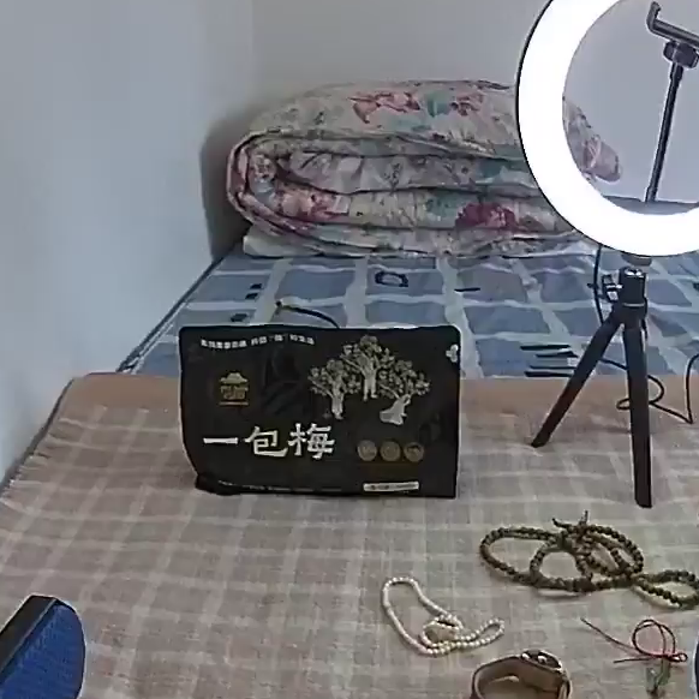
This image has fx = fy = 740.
In normalised coordinates running from -1 at the left edge to +1 at the right edge, is the wristwatch's horizontal coordinate negative or positive? Format: JSON
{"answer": "positive"}
Swinging the camera left or right: which one points it more at the wristwatch? Format: JSON
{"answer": "right"}
